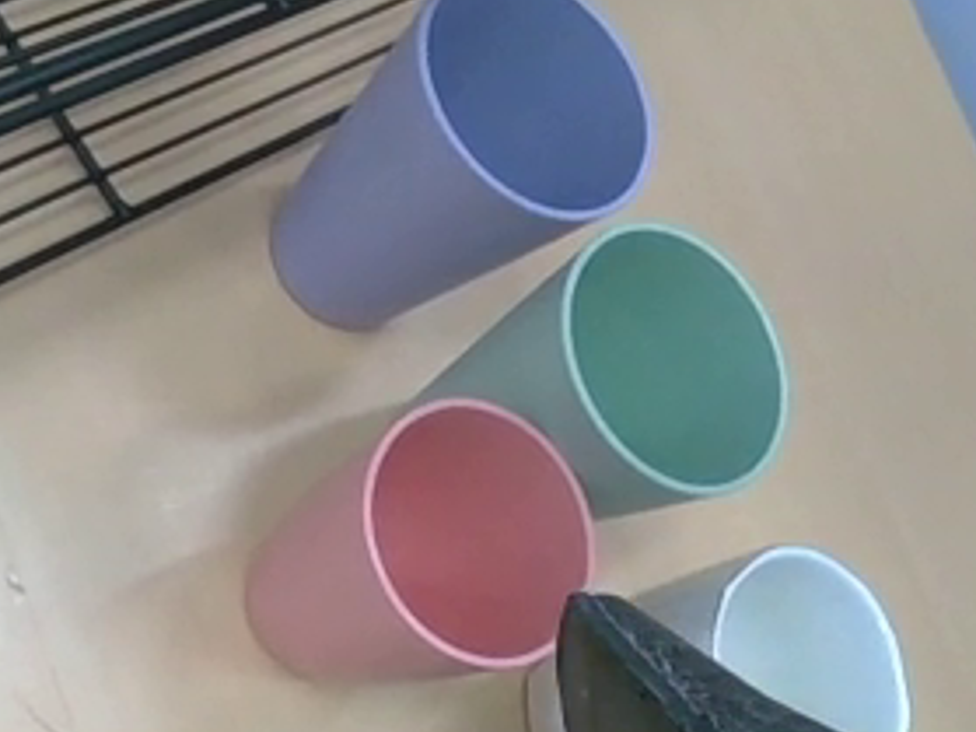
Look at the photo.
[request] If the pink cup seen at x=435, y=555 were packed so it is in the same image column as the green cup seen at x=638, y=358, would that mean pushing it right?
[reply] Yes
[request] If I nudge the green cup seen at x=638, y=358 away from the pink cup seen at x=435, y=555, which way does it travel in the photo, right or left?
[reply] Right
